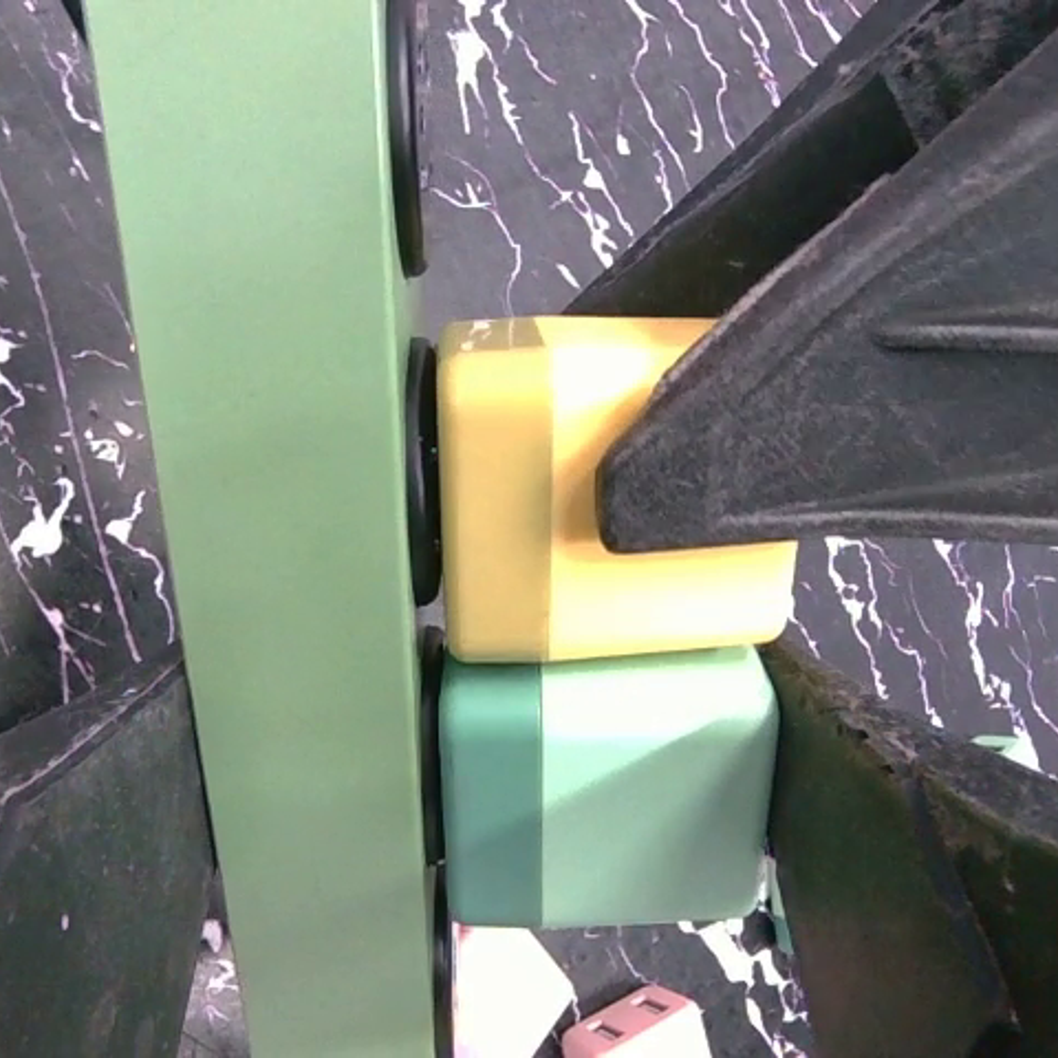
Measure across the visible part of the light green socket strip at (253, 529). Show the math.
Physical size: about 2.6 cm
Edge pixels: (168, 537), (401, 517)
Size in the image = sqrt((401 - 168)^2 + (537 - 517)^2) = 234 px
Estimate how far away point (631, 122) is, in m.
0.346
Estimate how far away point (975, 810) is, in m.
0.079
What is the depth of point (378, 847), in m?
0.123
